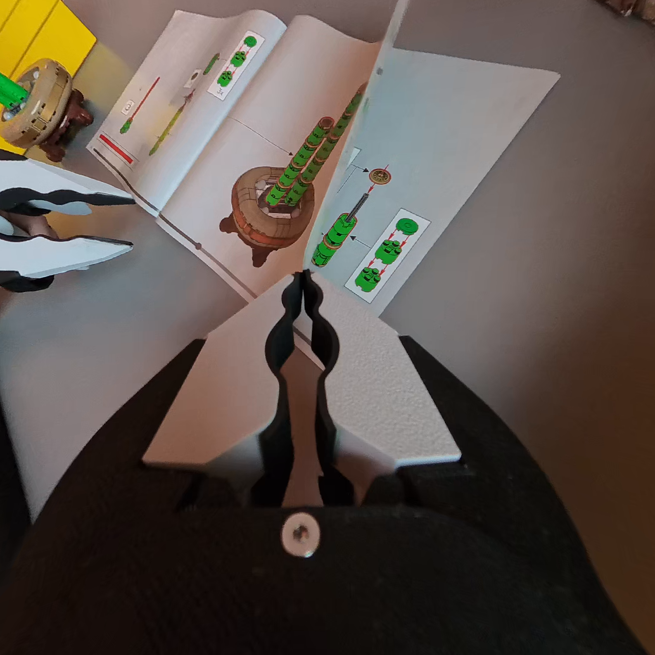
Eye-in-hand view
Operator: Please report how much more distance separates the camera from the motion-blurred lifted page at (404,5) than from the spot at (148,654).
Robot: About 5.3 inches.
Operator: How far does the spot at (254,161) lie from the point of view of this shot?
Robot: About 8.7 inches.
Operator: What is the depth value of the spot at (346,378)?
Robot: About 3.3 inches.
